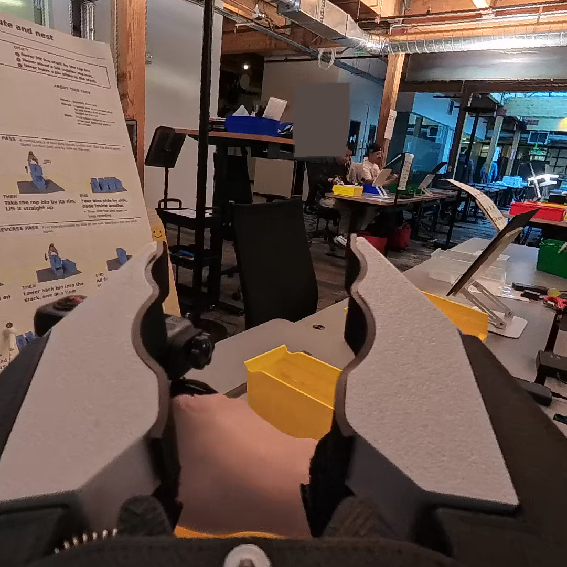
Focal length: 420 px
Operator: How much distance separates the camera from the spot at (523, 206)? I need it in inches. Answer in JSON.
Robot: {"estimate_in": 155.0}
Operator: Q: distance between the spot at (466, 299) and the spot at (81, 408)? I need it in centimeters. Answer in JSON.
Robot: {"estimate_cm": 159.6}
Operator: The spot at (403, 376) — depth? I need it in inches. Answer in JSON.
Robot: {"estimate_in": 3.3}
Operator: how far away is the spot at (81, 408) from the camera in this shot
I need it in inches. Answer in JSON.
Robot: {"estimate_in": 2.9}
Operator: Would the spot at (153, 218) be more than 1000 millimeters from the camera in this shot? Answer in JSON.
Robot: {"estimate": false}
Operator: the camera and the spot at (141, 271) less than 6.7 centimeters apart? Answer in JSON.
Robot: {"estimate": false}
